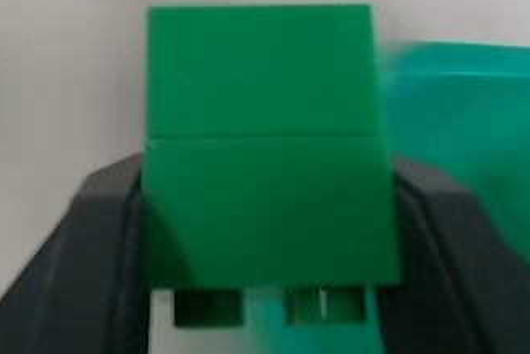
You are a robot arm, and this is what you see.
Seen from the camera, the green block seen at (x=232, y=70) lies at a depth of 8.5 cm.
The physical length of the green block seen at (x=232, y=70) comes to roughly 3.0 cm.
